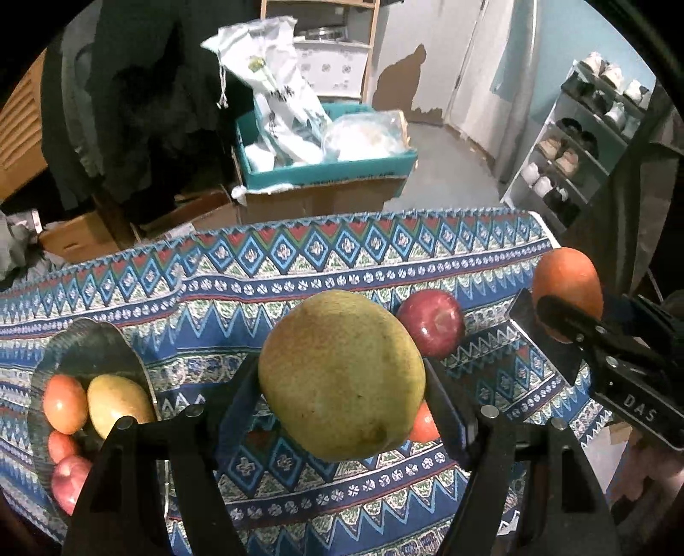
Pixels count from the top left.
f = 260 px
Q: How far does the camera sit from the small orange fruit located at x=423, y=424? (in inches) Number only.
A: 7.3
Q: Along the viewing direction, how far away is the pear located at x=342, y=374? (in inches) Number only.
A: 3.3
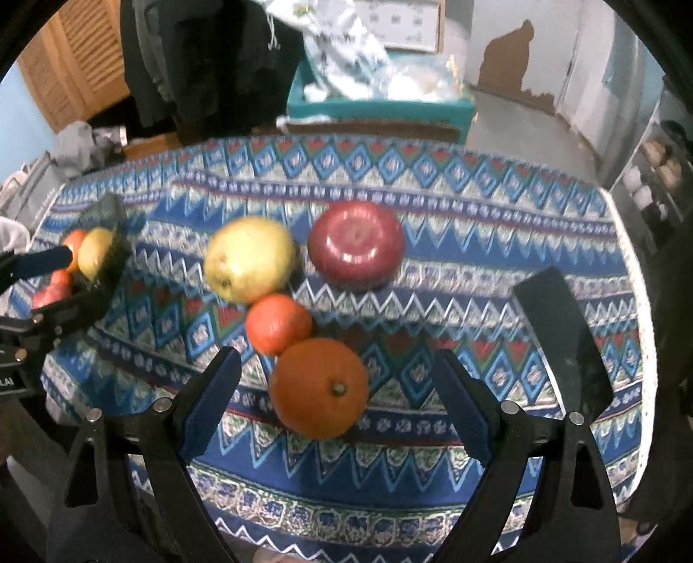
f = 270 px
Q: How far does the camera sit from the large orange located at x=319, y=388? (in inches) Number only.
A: 5.4
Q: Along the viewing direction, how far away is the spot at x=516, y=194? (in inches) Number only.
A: 9.4
